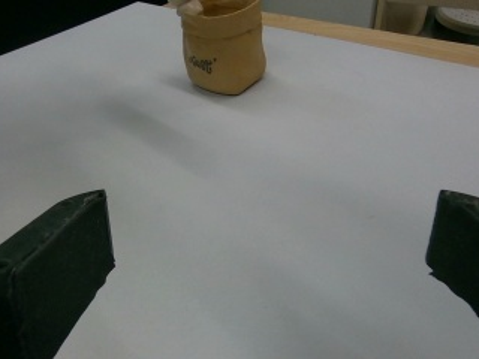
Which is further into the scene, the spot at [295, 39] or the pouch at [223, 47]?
the spot at [295, 39]
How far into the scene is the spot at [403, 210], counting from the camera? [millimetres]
~199 millimetres
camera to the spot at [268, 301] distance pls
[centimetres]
~16.9 centimetres
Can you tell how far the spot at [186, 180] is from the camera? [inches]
~9.6 inches
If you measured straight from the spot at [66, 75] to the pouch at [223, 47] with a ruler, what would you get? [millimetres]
~246 millimetres
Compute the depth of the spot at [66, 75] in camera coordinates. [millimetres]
~419 millimetres
